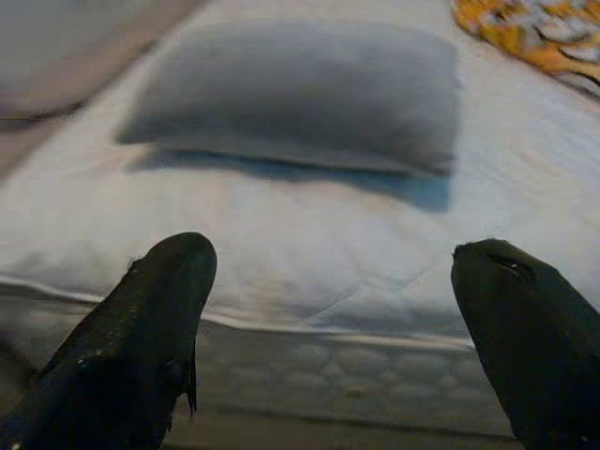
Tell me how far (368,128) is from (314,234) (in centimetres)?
12.6

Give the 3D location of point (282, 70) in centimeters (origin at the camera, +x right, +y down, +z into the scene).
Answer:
(-2.0, -16.7, 41.0)

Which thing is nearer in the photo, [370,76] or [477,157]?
[370,76]

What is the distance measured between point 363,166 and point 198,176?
0.213 m

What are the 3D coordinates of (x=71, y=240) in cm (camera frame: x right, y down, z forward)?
(-27.2, 1.6, 45.4)

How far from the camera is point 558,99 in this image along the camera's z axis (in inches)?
22.73

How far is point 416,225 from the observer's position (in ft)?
1.367

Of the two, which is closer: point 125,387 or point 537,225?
point 125,387

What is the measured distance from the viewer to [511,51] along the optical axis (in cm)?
68.8

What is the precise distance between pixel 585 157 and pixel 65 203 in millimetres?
654

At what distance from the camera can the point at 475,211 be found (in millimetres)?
425

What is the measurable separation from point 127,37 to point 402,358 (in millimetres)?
818

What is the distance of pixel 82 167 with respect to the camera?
1.750 feet

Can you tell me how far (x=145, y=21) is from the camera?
2.802ft

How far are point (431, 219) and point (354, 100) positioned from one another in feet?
0.499

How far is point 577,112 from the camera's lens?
0.550 m

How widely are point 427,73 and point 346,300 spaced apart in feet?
0.835

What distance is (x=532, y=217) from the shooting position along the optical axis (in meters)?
0.415

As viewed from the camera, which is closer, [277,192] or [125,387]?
[125,387]

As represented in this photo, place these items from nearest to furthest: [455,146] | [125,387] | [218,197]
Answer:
[125,387] → [455,146] → [218,197]

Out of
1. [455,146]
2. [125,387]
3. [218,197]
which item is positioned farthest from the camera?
[218,197]

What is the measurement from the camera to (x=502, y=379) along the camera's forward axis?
7.9cm

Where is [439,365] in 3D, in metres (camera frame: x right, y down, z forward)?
(0.149, 0.150, 0.416)
